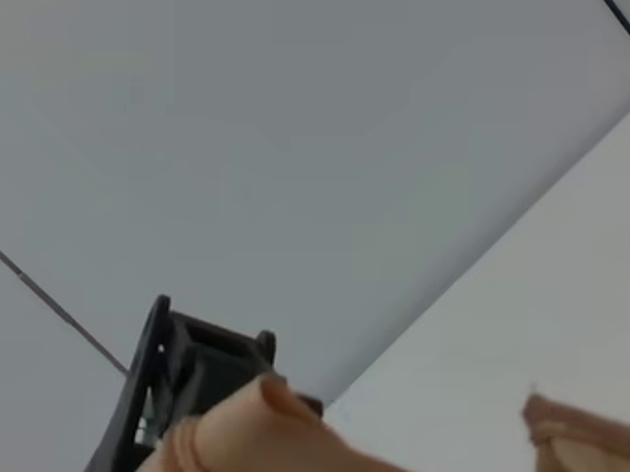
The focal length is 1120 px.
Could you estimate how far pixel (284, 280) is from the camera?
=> 757 mm
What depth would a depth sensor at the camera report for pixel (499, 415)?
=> 633 mm
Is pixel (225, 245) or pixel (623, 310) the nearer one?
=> pixel (623, 310)
